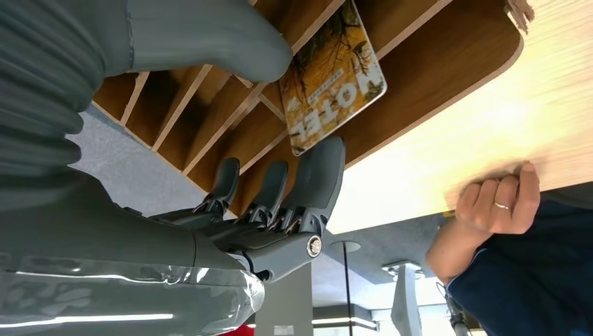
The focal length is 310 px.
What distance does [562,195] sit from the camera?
475 millimetres

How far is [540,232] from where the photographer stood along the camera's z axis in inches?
20.80

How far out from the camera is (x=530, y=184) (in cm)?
32.3

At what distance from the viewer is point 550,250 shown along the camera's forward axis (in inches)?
20.25

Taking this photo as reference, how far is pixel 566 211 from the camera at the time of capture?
50.0 centimetres

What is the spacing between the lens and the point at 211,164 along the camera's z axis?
21.5cm
